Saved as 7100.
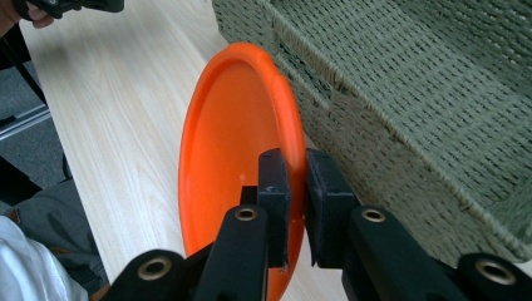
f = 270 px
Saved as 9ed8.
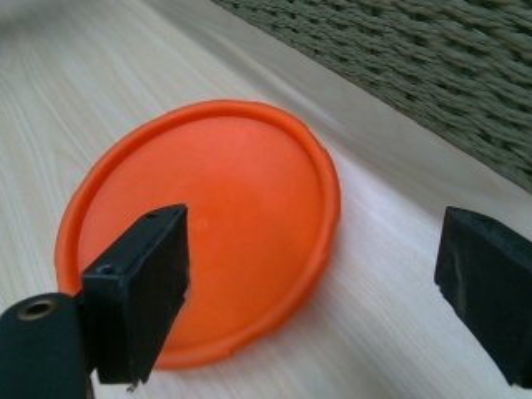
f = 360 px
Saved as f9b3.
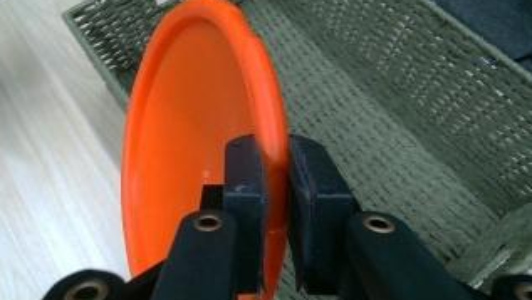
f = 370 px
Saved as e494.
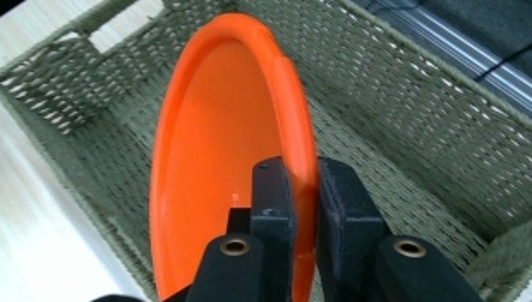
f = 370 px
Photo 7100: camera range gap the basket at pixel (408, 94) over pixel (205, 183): 3.5 inches
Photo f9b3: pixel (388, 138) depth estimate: 15.7 inches
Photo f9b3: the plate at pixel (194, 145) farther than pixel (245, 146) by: 4.1 inches
